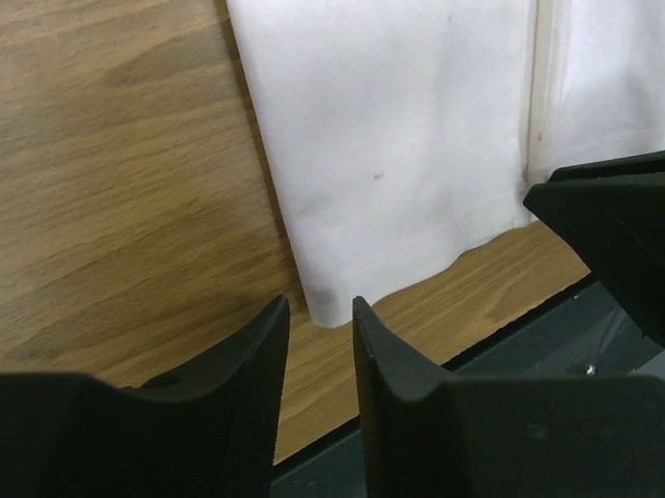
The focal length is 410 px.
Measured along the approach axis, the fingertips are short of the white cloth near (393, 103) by 0.060 metres.
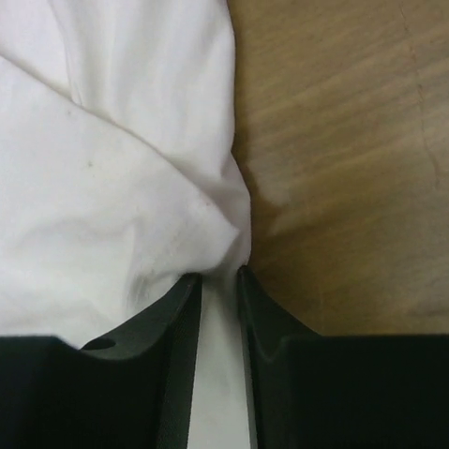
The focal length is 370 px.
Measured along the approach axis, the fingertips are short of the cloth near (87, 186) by 0.038 metres.
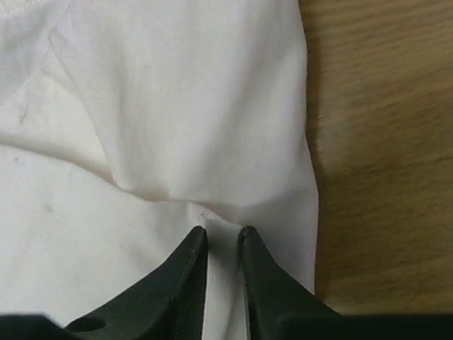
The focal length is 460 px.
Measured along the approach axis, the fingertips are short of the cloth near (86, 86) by 0.039 metres.
